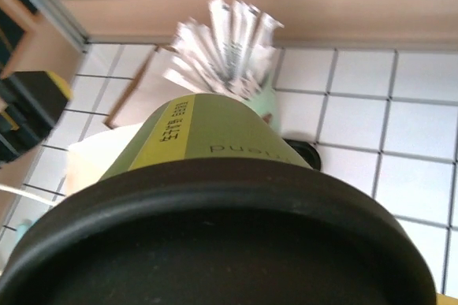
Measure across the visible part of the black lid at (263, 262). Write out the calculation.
Actual size ≈ 8.0 cm
Edge pixels: (8, 262), (425, 262)
Size in pixels = 425 − 8 = 417 px
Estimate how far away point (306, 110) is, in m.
0.56
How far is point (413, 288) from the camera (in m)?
0.06
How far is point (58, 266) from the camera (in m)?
0.06
